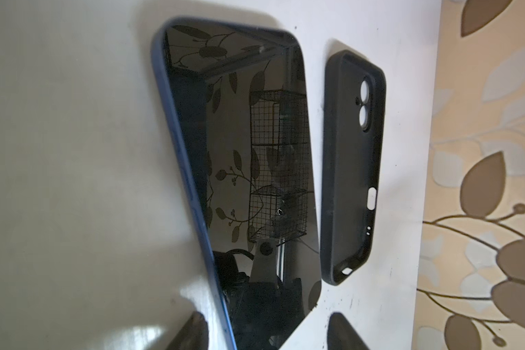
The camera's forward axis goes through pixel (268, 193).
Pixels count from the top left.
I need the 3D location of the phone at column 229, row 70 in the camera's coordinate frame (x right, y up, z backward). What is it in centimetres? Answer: (-1.5, 4.4, -8.6)
